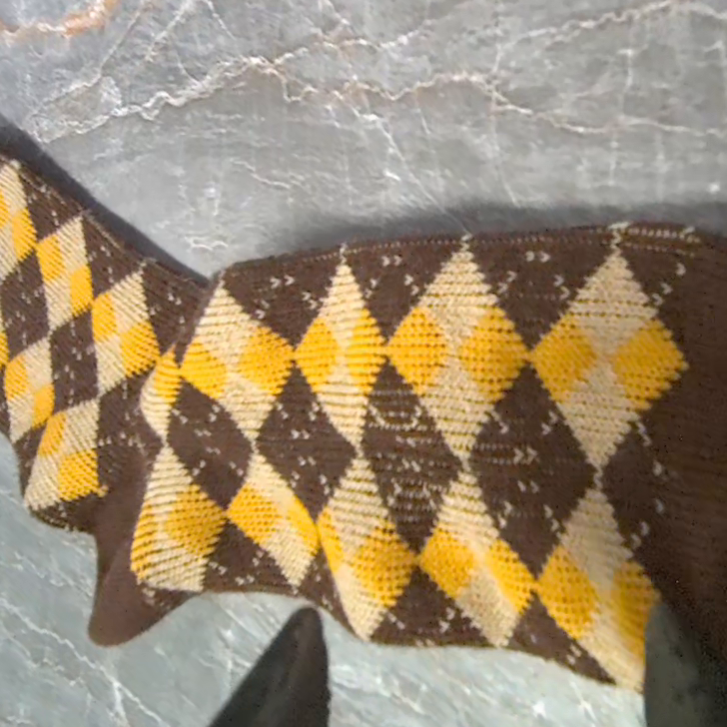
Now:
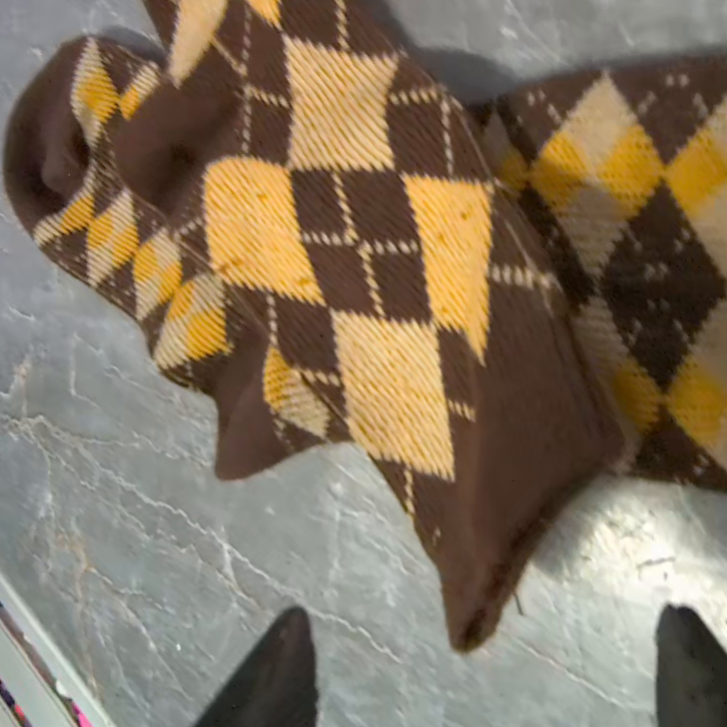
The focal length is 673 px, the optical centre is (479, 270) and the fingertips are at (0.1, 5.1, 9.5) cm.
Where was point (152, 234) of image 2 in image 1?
[23, 348]
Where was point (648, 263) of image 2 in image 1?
[516, 446]
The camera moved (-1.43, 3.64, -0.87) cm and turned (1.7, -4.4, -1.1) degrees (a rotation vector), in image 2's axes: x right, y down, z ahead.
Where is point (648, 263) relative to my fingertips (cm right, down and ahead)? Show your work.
Same point in image 1: (516, 446)
Lens distortion: small
Without the rotation = (516, 446) rotated by (-1.7, 4.4, 1.1) degrees = (565, 470)
Disparity in y = 470 - 263 = 207 px
Pixels from centre = 470 - 270 = 200 px
Depth = (focal length * move down - pixels from centre * move ahead) / disparity = (673 * 3.64 - 200 * (-0.87)) / 207 = (2449.72 - (-174)) / 207 = 2623.72 / 207 = 12.7 cm
Right of the camera = (x - centre x) * depth / focal length = (648 - 479) * 12.7 / 673 = 3.2 cm
Down from the camera = (y - centre y) * depth / focal length = (263 - 270) * 12.7 / 673 = -0.1 cm
From the fingertips = (right, down, depth) - fingertips = (3.2, -0.1, 12.7) - (0.1, 5.1, 9.5) = (3.1, -5.2, 3.2) cm
If I closed now, would that point be between the fingertips? no
